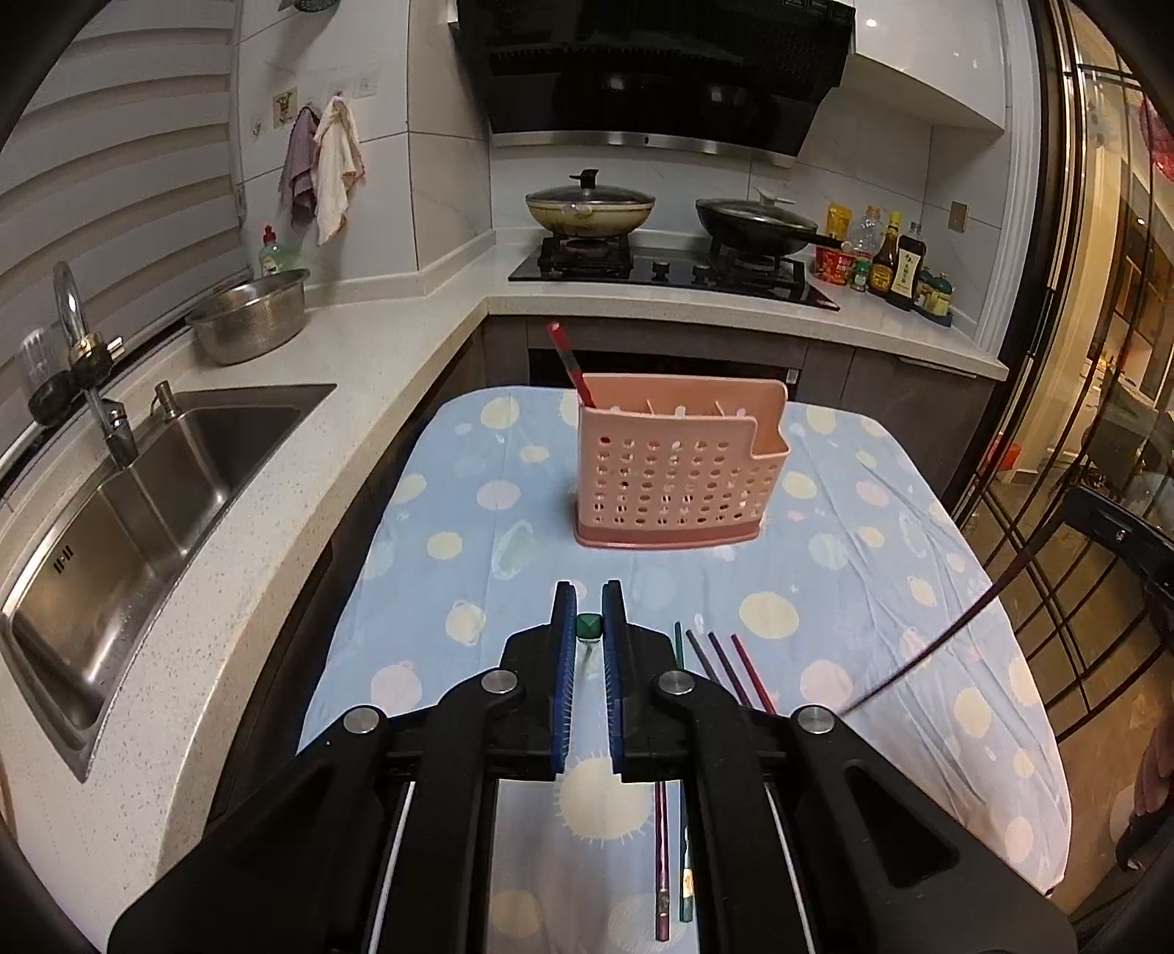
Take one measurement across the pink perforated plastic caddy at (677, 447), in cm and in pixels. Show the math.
Physical size ~ 15.9 cm
Edge pixels: (673, 549), (681, 375)
Size in the image = sqrt((681 - 673)**2 + (549 - 375)**2) = 174 px
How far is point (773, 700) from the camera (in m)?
0.294
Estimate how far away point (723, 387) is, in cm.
38.1
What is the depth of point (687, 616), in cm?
35.7
